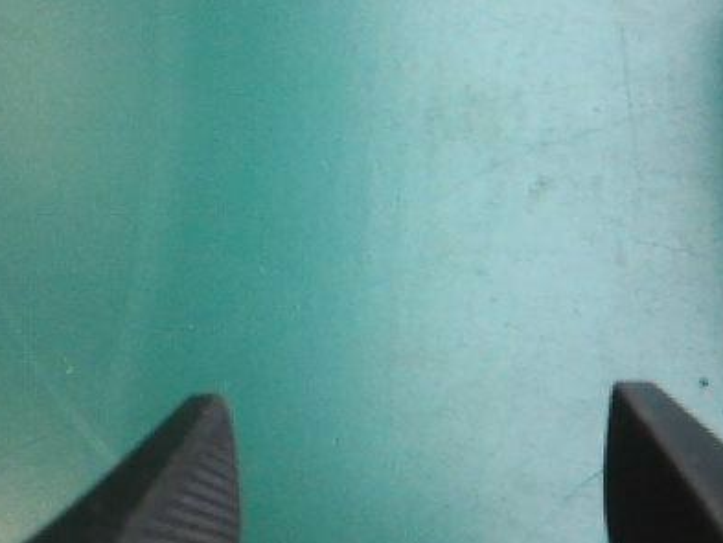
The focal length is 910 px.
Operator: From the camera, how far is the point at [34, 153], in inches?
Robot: 11.9in
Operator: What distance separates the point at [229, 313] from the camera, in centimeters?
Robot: 28.6cm
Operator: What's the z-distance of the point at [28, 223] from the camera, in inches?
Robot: 11.6in
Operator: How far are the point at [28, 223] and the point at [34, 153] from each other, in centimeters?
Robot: 2.4cm
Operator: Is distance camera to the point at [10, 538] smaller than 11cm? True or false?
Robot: false
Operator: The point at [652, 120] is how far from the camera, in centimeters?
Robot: 30.1cm
